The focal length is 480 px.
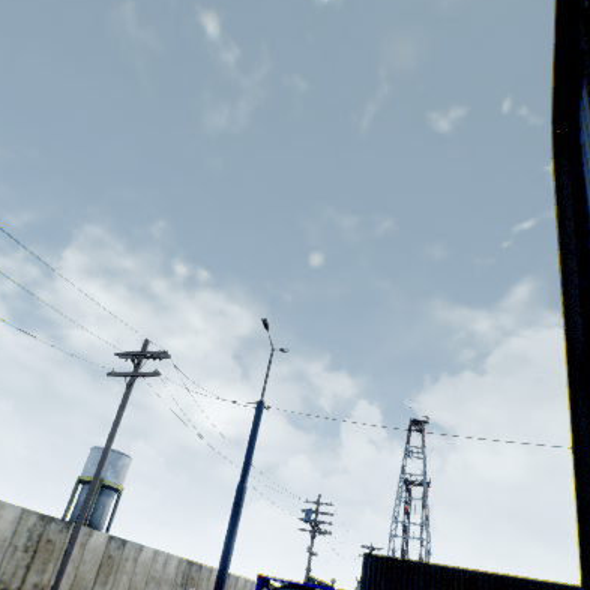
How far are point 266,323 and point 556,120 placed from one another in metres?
9.42

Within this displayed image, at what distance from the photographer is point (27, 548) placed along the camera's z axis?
16505 mm

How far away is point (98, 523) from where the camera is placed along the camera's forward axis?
4170 cm

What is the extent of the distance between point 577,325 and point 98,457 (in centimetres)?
4538

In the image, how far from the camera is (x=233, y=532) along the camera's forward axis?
498 inches

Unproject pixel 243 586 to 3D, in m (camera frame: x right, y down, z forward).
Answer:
(-3.52, 19.95, 30.59)

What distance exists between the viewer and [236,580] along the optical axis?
97.6ft

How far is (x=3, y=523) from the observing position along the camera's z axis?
15.8m

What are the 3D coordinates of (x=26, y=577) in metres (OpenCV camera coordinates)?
(-9.94, 10.43, 16.29)

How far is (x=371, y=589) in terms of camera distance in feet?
84.0

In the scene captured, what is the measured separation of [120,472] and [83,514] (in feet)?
111

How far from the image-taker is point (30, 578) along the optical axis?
16.4 m

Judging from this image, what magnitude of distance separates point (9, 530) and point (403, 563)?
801 inches

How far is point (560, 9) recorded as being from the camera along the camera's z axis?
9.41m

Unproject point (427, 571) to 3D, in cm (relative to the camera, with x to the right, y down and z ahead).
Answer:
(731, 1540, 2531)

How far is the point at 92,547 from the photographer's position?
19.2m

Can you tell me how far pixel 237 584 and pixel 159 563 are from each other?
9328 millimetres
